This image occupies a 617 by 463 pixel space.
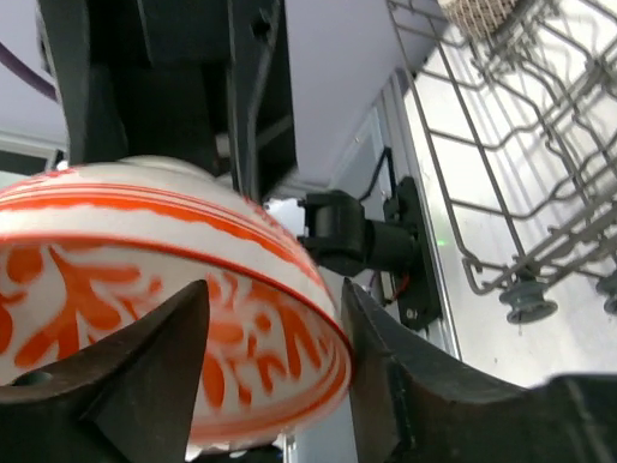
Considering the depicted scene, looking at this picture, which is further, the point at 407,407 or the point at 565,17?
the point at 565,17

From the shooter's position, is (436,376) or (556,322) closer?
(436,376)

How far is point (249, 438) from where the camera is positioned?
6.22 inches

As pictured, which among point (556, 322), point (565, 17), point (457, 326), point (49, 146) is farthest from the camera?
point (49, 146)

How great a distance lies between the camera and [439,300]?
0.521 metres

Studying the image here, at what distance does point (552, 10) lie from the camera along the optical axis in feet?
1.414

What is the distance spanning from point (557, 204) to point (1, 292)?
0.393 meters

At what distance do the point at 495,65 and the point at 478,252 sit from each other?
196 mm

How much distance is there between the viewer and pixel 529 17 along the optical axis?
0.455 m

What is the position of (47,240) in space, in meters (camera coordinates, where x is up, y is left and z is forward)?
(-0.002, 0.053, 0.094)

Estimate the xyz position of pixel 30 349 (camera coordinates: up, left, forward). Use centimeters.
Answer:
(-3.8, 8.8, 14.5)

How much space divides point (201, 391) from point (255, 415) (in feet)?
0.068

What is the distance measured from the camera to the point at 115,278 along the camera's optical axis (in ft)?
0.518

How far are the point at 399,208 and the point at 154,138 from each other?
1.471 feet

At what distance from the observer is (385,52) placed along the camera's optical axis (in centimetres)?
70.0

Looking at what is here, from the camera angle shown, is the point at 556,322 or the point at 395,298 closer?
the point at 556,322

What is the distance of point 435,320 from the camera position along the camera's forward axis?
0.527 metres

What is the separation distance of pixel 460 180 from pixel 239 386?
16.73 inches

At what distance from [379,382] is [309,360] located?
0.070m

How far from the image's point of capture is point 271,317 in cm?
15.7

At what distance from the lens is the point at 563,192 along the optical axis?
38.8cm

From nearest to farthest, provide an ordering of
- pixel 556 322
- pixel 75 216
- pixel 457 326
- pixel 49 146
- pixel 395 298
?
1. pixel 75 216
2. pixel 556 322
3. pixel 457 326
4. pixel 395 298
5. pixel 49 146

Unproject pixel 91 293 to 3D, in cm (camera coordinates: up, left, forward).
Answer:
(-2.1, 7.4, 15.7)
